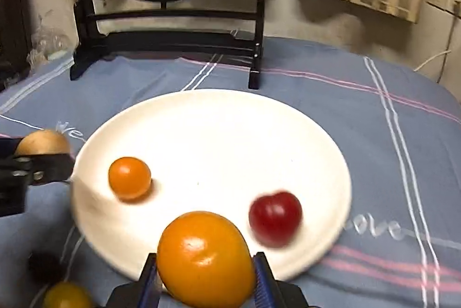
(1) Which of these two is further from the camera: the small orange fruit located at [130, 178], the white plate located at [212, 126]?
Solution: the white plate
(2) I'm wondering how far the small orange fruit located at [130, 178] is from the white plate located at [212, 126]. Round it.
Solution: 5 inches
(3) Width of the small orange fruit located at [130, 178] greater than 0.9 inches?
Solution: yes
(4) If I'm looking through this camera, how far away is the glossy orange fruit located at [205, 260]? Round it.
Solution: 4 inches
